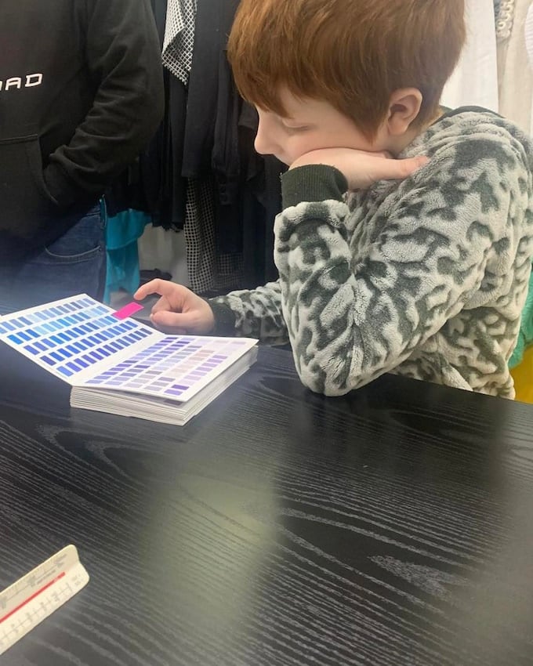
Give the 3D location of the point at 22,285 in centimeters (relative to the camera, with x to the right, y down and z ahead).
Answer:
(-51, -10, 125)

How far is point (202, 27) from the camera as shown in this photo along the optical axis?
64.2 inches

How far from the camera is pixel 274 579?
14.1 inches

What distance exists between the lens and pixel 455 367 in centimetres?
69

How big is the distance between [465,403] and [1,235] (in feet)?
3.23

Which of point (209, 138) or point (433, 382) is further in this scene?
point (209, 138)

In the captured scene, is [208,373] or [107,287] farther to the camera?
[107,287]

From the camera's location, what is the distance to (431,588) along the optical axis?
14.0 inches

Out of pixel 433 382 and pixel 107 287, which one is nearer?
pixel 433 382

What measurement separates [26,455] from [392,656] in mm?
337

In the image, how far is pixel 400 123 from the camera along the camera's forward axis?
2.05 feet

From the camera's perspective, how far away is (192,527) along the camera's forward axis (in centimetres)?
41

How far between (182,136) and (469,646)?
1669 mm

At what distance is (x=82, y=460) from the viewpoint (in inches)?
19.6

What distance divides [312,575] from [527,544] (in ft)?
0.48

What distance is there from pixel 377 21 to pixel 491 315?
33 centimetres

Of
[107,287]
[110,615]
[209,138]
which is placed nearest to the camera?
[110,615]

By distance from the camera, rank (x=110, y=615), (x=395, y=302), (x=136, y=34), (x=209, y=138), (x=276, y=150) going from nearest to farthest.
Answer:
(x=110, y=615), (x=395, y=302), (x=276, y=150), (x=136, y=34), (x=209, y=138)

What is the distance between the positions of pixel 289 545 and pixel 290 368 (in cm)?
32

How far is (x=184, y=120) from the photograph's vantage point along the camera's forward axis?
176cm

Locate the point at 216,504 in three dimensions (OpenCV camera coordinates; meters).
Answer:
(-0.04, 0.12, 0.43)

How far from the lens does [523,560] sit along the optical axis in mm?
376

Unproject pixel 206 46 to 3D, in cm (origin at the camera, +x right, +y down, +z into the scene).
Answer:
(-16, -78, 163)
